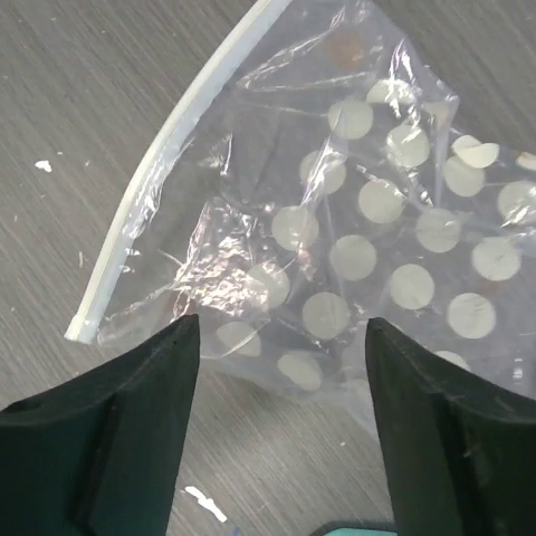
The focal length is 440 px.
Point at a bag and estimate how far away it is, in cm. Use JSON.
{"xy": [383, 223], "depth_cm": 28.5}
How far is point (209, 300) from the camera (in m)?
0.28
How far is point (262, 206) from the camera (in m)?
0.28
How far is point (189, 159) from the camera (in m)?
0.28
